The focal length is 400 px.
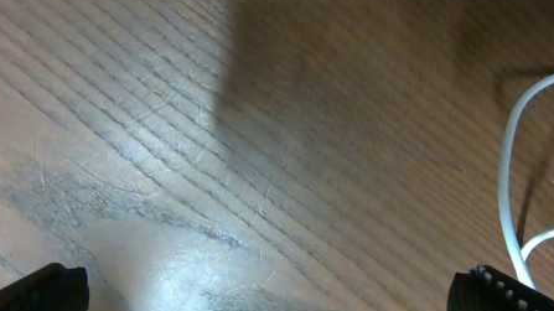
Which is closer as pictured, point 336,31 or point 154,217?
point 336,31

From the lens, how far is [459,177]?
6.51 inches

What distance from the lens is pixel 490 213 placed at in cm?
17.0

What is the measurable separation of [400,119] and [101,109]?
0.12m

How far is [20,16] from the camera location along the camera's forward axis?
148 millimetres

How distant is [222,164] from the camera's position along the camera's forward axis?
0.17 meters

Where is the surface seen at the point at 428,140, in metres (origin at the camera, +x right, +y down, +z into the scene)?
(0.060, -0.006, 0.161)

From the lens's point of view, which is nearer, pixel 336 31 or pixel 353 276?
pixel 336 31

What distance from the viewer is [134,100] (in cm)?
15.8

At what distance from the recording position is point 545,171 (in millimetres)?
164

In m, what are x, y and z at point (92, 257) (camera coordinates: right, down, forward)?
(-0.083, 0.046, 0.180)

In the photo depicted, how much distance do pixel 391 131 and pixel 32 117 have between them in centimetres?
14.4

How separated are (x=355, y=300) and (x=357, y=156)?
69mm

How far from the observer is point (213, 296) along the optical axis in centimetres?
18.6

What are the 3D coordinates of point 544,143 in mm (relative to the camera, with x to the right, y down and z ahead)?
(106, -5, 160)

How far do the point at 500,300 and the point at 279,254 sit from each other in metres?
0.11

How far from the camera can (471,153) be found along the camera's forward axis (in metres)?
0.16

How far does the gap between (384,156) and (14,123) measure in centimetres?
15.1

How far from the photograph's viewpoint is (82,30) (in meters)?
0.15

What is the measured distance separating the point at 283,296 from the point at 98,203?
92 millimetres

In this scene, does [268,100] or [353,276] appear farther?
[353,276]
